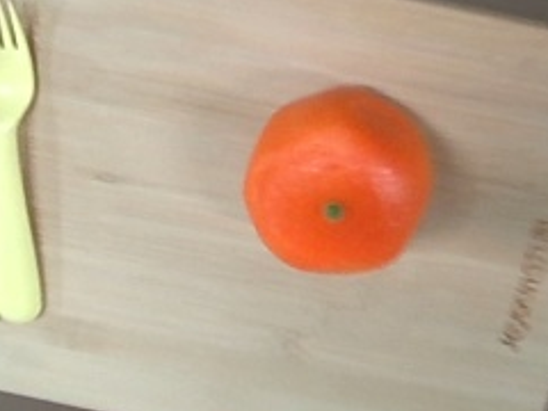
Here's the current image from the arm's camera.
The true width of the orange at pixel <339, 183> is 7.3 centimeters.
